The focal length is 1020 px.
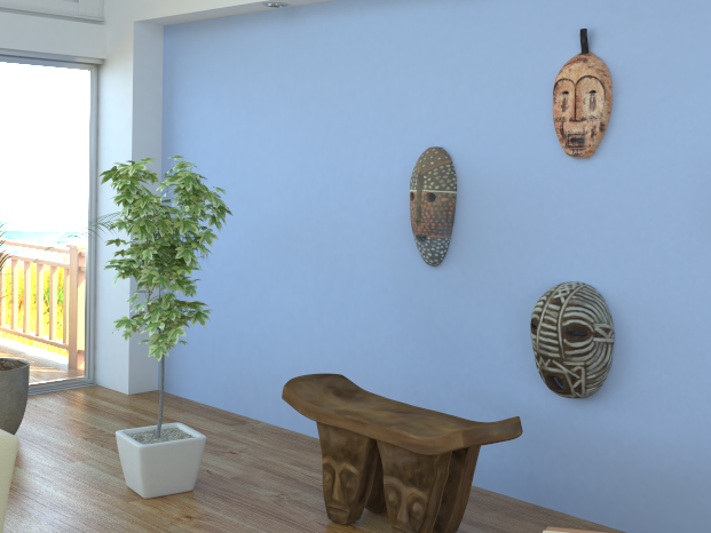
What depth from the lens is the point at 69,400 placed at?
6001 mm

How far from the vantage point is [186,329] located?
606 centimetres

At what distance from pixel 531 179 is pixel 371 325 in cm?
118

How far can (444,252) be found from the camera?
450cm

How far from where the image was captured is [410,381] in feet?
15.5

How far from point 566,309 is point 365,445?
92 centimetres

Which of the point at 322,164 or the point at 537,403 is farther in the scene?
the point at 322,164

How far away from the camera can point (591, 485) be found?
401cm

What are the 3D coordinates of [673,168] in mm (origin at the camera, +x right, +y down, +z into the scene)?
(1171, -359, 3657)

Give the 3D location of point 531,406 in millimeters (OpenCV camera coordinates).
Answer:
(730, 579, 4207)

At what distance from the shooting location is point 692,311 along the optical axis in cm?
364

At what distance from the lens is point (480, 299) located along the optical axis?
4383 mm

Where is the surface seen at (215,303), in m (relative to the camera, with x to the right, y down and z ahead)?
(-0.79, 0.21, 5.83)

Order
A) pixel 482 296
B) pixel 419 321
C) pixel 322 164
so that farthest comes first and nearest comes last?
pixel 322 164 > pixel 419 321 > pixel 482 296

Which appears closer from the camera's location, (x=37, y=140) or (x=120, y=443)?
(x=120, y=443)

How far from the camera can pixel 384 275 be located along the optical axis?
4810 millimetres

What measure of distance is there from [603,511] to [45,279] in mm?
3697

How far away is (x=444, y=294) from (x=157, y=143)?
2420 mm

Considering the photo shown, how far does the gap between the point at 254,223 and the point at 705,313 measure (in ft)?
8.76

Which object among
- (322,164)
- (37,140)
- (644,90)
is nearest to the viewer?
(644,90)

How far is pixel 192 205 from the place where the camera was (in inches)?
170

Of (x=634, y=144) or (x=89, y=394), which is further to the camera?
(x=89, y=394)

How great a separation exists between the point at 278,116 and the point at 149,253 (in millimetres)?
1486
